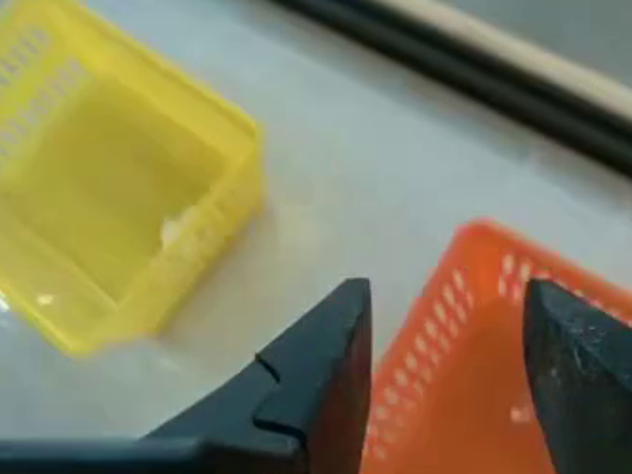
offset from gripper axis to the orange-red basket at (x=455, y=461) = right 1.1 cm; down 12.7 cm
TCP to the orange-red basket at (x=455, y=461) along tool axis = 10.2 cm
